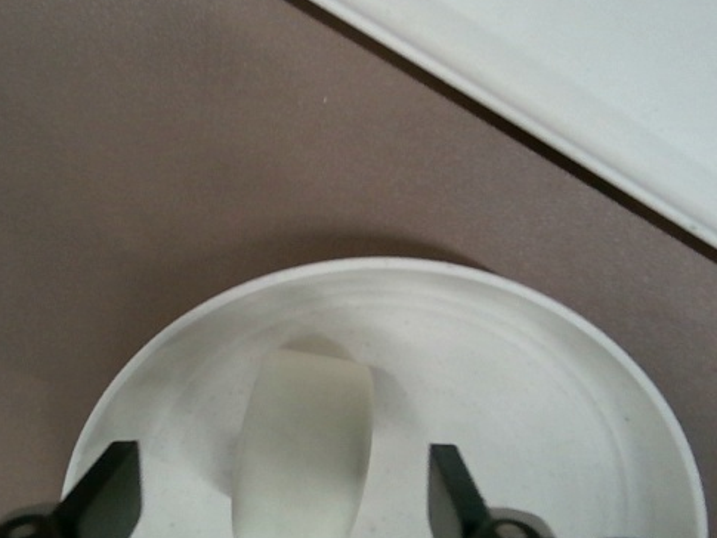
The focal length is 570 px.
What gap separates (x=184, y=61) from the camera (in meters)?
0.17

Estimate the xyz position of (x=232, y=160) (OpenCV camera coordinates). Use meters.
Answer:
(-0.038, -0.033, 0.171)

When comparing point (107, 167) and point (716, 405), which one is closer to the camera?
point (107, 167)

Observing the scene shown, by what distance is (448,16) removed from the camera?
0.16m

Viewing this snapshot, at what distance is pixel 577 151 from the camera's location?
6.62 inches

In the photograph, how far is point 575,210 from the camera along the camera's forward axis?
0.18 metres

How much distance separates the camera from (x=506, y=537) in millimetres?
109

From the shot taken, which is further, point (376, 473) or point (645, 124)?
point (376, 473)

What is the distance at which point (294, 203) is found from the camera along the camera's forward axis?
17.5cm

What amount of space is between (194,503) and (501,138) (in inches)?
6.07

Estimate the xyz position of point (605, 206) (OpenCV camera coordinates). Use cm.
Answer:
(7.4, -1.9, 17.8)

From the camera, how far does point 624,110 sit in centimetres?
16.7

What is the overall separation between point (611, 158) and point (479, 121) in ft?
0.13

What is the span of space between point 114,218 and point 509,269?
0.12 m

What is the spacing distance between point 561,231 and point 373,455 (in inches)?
3.66

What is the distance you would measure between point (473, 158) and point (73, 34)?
124mm

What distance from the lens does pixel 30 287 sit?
178 mm

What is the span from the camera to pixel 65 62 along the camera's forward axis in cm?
16.3

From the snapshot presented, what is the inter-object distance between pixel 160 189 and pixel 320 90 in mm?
57

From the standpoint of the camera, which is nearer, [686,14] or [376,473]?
[686,14]

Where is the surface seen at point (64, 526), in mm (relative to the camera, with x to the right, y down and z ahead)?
(-60, 53, 112)
